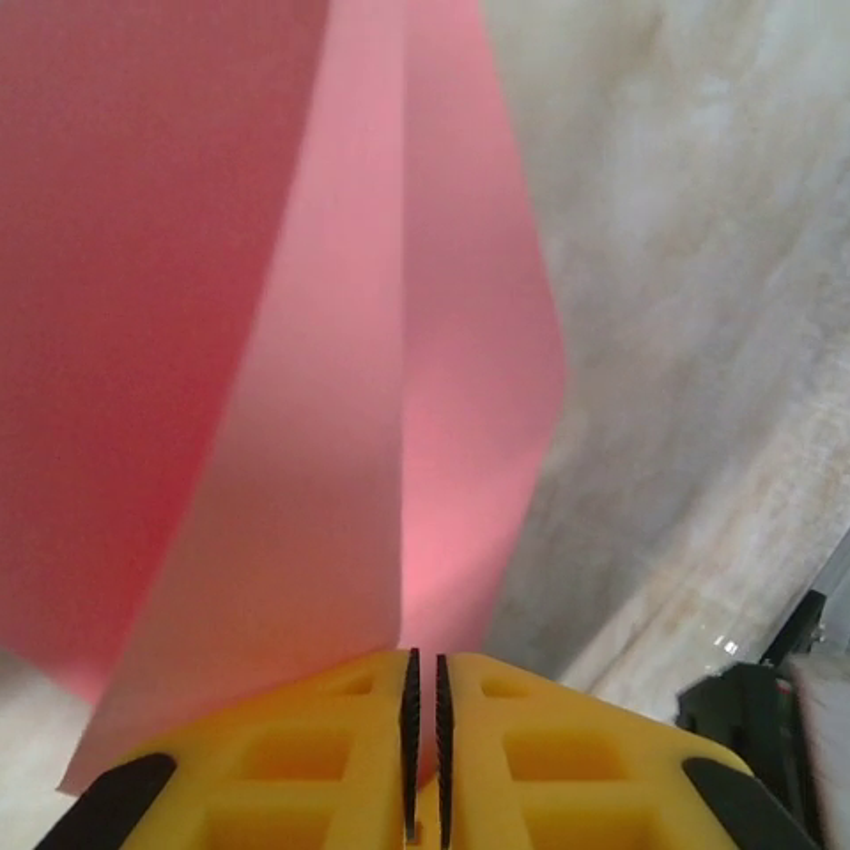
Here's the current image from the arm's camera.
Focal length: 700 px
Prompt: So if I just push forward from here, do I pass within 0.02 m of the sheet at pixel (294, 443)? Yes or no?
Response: no

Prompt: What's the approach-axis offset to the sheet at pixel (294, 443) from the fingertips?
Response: approximately 0.023 m

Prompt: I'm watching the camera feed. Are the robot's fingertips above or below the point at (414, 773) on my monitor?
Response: above

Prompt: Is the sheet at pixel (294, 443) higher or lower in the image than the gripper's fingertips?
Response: higher

